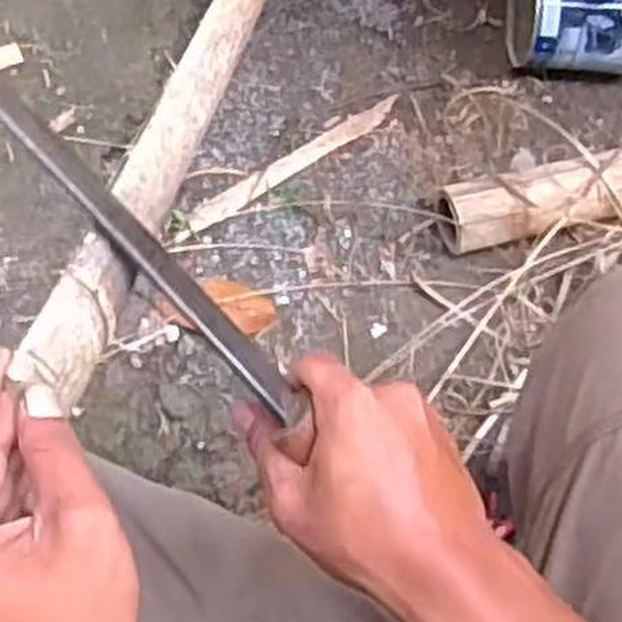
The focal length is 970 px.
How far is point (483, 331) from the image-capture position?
0.879 m

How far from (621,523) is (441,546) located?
0.354 feet

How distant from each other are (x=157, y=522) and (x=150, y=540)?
0.68 inches

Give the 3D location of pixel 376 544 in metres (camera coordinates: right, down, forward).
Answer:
(0.026, 0.094, 0.418)

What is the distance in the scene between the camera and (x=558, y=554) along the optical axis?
503 mm

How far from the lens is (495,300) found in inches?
34.66

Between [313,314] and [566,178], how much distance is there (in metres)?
0.255

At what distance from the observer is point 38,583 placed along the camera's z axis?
1.088 ft

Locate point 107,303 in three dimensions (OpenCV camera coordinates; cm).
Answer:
(-9.0, -0.4, 42.8)

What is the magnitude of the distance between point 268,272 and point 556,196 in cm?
26.6

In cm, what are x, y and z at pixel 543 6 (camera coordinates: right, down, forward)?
(22.3, -29.2, 90.6)

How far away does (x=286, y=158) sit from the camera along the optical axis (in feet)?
3.027

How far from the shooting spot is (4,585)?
32.7 cm

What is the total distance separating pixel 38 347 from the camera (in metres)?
0.391

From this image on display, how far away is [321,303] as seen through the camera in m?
0.886

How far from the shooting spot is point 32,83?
0.903 meters

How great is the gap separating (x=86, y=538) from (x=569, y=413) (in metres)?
0.272

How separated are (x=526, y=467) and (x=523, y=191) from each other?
373mm
